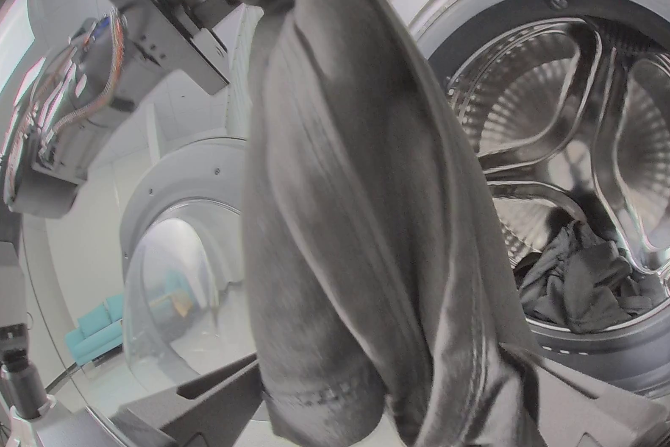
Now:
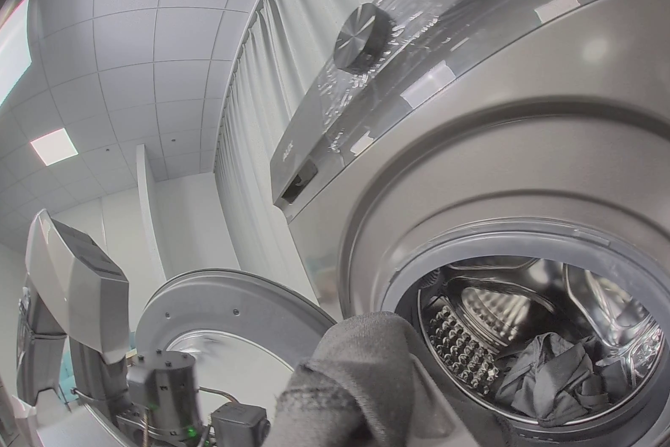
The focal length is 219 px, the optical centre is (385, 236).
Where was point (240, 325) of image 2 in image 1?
[220, 187]
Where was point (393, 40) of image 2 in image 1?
out of view
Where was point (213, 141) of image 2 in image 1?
[223, 92]
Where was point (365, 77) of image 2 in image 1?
out of view
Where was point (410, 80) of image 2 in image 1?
out of view
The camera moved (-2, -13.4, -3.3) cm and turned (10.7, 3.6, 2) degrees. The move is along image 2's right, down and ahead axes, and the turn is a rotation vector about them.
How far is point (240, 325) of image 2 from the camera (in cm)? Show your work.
In image 1: (220, 187)
Lens distortion: too large to triangulate
Depth by eye ≈ 25.5 cm
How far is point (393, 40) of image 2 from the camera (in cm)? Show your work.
In image 1: out of view, so can't triangulate
Depth by eye ≈ 12.6 cm
